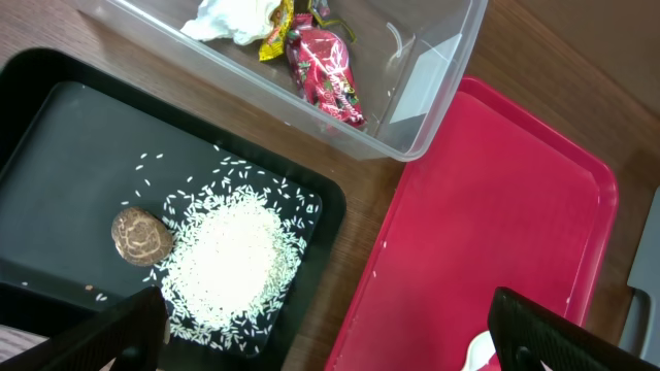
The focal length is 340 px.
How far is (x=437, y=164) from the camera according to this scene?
0.370 metres

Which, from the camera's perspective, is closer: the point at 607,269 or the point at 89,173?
the point at 89,173

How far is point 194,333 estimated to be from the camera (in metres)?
0.289

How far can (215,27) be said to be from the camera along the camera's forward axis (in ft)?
0.939

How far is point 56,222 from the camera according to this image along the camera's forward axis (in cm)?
26.4

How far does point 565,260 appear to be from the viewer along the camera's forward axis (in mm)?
419

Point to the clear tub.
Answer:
(433, 113)

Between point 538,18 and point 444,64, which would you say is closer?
point 444,64

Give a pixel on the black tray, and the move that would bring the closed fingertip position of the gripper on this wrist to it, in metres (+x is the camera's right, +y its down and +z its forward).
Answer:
[62, 134], offset (-0.217, -0.076, 0.172)

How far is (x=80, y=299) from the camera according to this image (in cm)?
26.6

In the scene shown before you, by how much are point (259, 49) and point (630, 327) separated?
0.579 m

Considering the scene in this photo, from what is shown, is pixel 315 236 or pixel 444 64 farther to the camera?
pixel 315 236

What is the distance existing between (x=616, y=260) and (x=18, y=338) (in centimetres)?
65.9

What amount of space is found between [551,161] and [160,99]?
44.2 cm

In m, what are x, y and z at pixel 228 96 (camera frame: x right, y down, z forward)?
(-0.095, -0.084, 0.308)

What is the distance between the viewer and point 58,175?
10.45 inches

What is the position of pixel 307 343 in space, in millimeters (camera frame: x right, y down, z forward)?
(-22, 151, 322)

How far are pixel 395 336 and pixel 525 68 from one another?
35.9 cm

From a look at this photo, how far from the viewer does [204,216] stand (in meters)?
0.294
